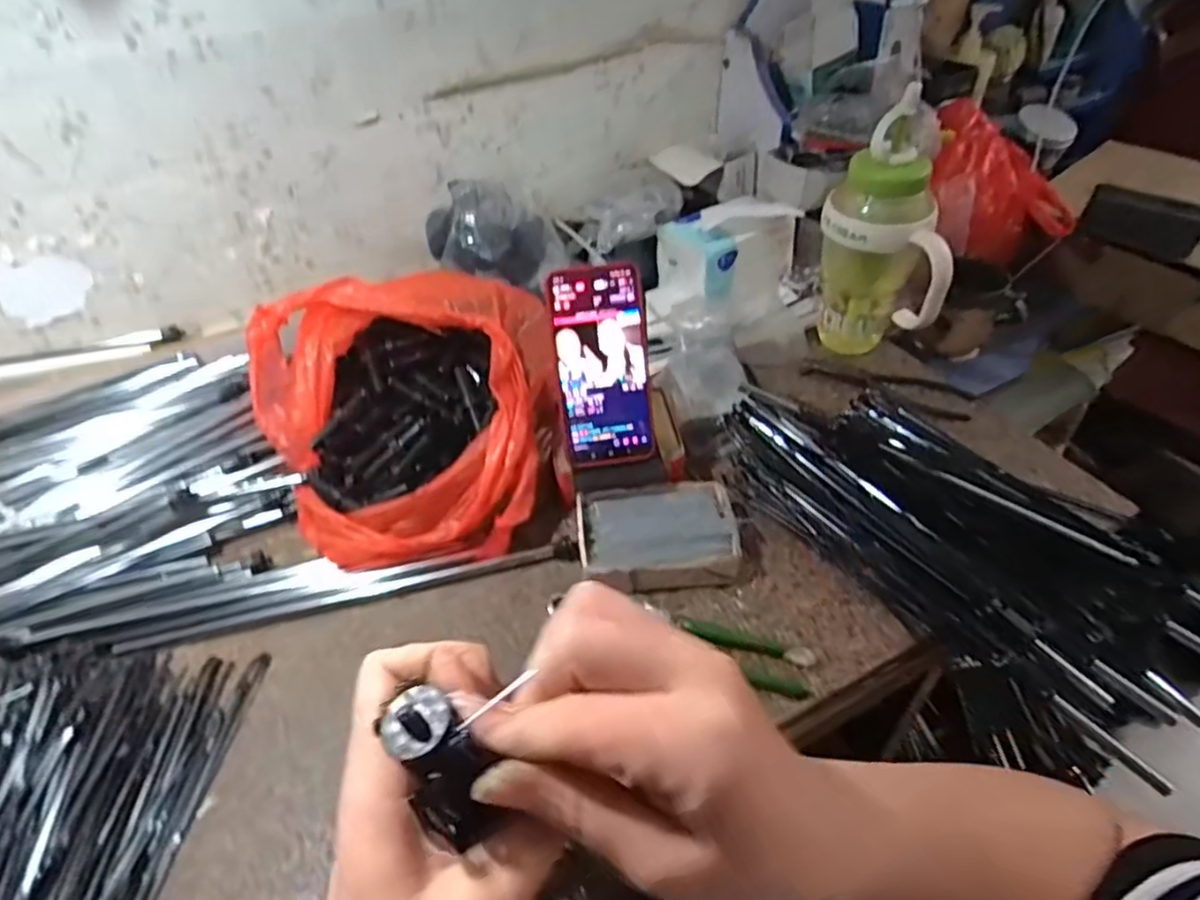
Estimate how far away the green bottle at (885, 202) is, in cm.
69.1
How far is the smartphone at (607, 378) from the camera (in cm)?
57.0
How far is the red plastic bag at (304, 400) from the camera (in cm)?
62.4
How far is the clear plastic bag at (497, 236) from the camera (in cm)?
77.4
